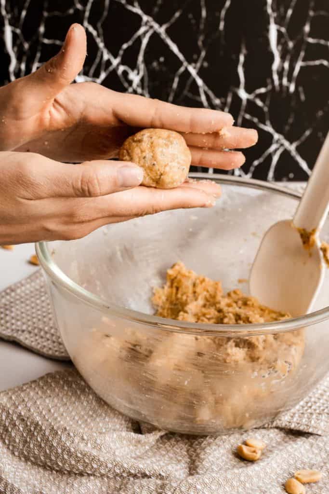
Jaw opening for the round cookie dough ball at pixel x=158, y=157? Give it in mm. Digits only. 45
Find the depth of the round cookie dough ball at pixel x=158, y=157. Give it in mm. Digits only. 553
